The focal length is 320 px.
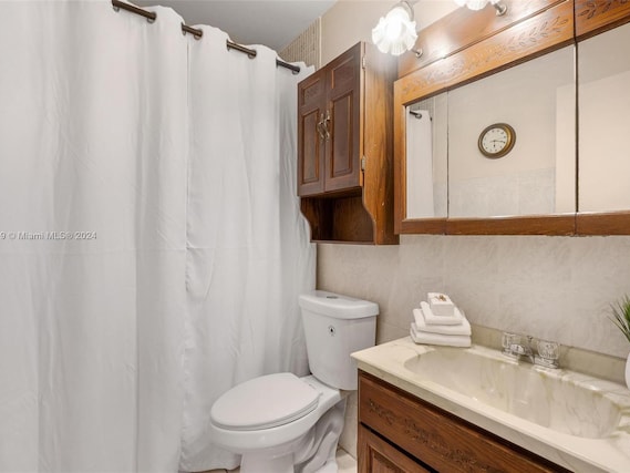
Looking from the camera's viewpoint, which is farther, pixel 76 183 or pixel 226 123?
pixel 226 123

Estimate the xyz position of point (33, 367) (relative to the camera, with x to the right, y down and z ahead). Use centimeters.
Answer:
(-107, 50, 120)

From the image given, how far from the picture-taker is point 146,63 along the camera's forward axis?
1388mm

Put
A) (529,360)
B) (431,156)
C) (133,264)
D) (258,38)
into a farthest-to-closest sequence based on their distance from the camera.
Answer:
(258,38)
(133,264)
(431,156)
(529,360)

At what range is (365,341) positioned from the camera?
1.45 metres

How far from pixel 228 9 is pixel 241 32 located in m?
0.22

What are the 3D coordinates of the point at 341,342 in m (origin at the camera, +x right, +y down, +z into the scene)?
(0.12, 0.47, 1.42)

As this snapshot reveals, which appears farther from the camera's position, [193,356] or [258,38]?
[258,38]

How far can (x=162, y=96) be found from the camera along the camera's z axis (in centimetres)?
139

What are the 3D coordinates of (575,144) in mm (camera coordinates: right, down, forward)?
(656, -232, 824)

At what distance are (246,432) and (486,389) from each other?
84cm

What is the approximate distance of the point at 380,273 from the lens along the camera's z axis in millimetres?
1487

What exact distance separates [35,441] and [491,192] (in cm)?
186

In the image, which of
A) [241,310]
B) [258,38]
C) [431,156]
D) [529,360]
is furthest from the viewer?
[258,38]

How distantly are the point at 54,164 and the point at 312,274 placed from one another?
1.30m

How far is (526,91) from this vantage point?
92 cm

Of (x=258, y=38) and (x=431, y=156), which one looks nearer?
(x=431, y=156)

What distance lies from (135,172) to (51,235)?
1.31 feet

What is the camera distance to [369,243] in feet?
4.57

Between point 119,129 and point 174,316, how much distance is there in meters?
0.84

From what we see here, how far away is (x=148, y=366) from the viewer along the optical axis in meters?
1.42

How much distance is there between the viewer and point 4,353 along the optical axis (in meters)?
1.15

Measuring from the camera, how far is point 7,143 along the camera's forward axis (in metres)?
1.14
